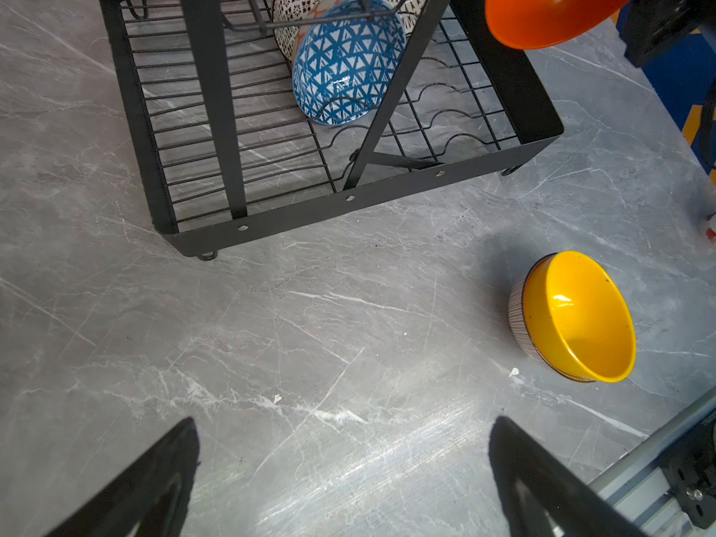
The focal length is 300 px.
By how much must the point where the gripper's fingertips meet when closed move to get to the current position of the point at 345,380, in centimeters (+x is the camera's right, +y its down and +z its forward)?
(-1.0, 4.9, 18.7)

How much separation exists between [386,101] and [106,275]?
26.9cm

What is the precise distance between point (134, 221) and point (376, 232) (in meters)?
0.234

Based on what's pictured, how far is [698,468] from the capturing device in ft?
1.084

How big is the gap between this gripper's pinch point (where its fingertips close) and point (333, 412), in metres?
0.193

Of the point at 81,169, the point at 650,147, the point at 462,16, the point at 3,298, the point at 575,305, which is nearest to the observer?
the point at 3,298

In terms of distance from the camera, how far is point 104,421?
0.763 ft

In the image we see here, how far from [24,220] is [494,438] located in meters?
0.378

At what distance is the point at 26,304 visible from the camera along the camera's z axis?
23.8 centimetres

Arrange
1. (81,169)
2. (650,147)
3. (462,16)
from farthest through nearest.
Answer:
1. (650,147)
2. (462,16)
3. (81,169)

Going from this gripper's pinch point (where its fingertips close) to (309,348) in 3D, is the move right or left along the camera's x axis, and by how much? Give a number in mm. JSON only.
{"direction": "left", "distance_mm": 43}

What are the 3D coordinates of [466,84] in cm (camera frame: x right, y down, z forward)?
(14.7, -23.5, 41.0)

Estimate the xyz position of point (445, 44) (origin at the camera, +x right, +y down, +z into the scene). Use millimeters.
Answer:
(122, -292, 419)

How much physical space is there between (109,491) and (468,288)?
0.327 metres

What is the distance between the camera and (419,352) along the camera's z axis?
0.306m

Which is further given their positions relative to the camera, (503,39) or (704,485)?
(704,485)

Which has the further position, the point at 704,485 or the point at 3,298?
the point at 704,485

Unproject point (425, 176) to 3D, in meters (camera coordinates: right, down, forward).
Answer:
(0.064, -0.081, 0.285)

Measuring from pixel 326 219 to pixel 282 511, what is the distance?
0.246 meters

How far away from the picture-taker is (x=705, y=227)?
0.451m

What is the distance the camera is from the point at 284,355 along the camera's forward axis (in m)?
0.276

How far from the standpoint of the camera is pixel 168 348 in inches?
10.04

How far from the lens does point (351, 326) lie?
0.297m

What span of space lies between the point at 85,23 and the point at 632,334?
623 millimetres

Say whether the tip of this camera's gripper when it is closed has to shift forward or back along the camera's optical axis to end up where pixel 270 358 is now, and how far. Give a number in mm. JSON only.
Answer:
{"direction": "forward", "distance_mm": 176}

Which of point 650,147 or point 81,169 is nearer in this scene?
point 81,169

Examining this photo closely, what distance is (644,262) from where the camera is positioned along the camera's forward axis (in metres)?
0.407
